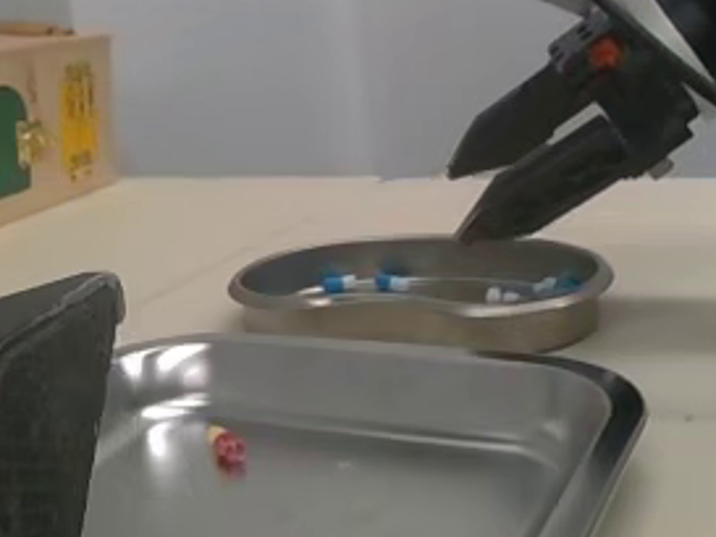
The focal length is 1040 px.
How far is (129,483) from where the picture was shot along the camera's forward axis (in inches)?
13.66

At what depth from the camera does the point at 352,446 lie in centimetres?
35.5

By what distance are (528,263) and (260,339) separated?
0.150 metres

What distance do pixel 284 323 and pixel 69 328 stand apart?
36.3cm

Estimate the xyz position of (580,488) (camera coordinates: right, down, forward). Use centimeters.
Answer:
(5.9, 5.8, 27.5)

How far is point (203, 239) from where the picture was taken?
65.7 centimetres

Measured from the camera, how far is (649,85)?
0.386m

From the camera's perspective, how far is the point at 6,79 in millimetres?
741

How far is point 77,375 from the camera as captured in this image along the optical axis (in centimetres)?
9.0

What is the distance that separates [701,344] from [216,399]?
0.612ft

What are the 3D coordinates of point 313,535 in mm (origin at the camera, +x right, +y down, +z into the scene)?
(-12, 77, 304)

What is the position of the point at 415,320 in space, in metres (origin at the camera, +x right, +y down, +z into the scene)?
(0.024, 0.021, 0.423)

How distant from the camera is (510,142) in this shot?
437 millimetres

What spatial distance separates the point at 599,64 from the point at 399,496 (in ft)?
0.592

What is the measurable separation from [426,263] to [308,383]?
153 millimetres

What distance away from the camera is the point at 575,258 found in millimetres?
463

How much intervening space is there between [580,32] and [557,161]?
57 millimetres

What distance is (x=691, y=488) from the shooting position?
301mm
